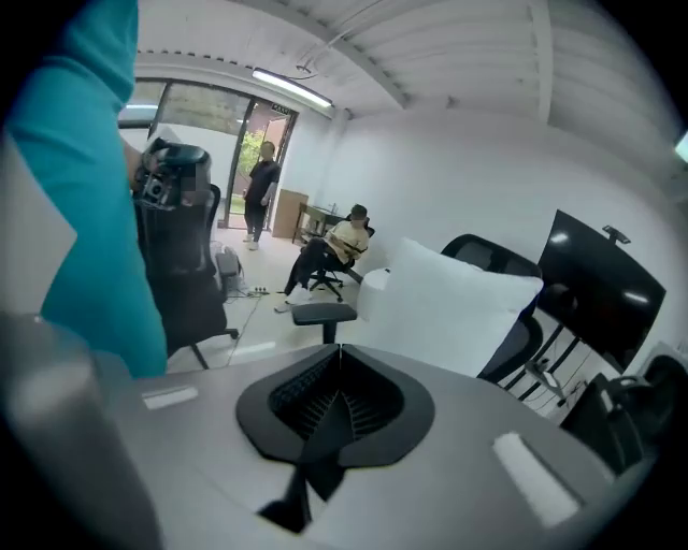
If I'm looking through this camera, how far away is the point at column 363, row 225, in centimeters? approximately 193.6 cm
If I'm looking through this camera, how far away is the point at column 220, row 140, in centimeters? approximately 201.4 cm
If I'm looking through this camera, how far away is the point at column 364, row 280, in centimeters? approximately 160.9 cm
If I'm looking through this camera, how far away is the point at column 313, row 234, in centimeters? approximately 288.6 cm
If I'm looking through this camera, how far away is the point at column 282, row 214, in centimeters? approximately 306.2 cm
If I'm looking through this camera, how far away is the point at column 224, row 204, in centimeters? approximately 259.2 cm
